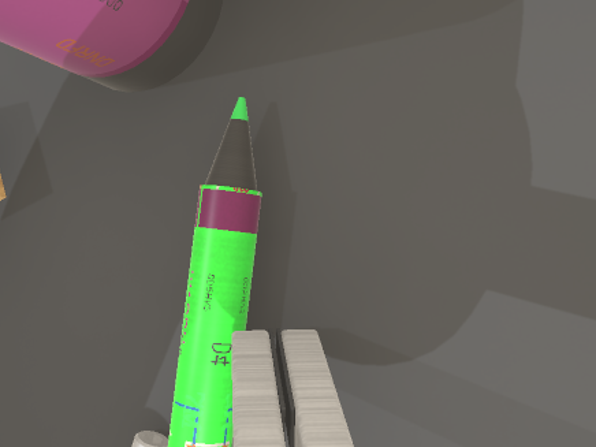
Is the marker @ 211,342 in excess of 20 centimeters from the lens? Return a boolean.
False
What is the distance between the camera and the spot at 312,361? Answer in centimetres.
12.7 centimeters.
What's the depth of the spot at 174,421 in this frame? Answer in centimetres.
14.3 centimeters.
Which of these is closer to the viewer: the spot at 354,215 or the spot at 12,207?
The spot at 354,215.
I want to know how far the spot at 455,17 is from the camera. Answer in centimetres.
14.2 centimeters.
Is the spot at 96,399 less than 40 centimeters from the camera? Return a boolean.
True
